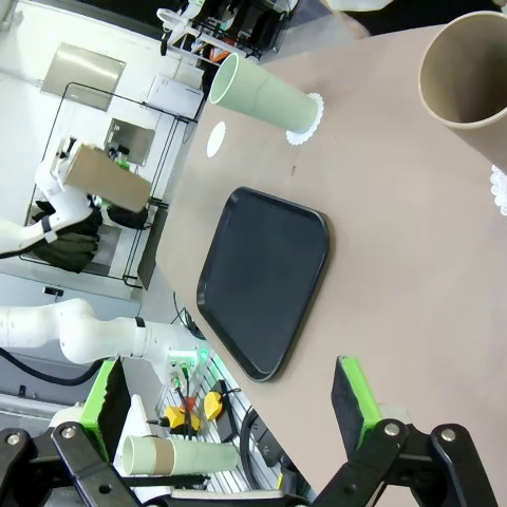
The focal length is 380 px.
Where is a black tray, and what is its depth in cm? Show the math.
Location: (270, 247)
Edges: (232, 355), (286, 201)
Apparent size = √((286 − 232)² + (355 − 201)²) = 163 px
True size ≈ 26.6 cm
Distance from the camera = focal length × true size / apparent size = 380 × 26.6 / 163 = 62.0 cm
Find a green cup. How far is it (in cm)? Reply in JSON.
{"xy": [244, 89], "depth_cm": 50.9}
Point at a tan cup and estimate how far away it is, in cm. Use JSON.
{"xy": [486, 87], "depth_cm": 21.4}
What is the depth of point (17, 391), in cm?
469.1
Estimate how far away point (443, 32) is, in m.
0.184
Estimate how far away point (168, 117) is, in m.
4.151
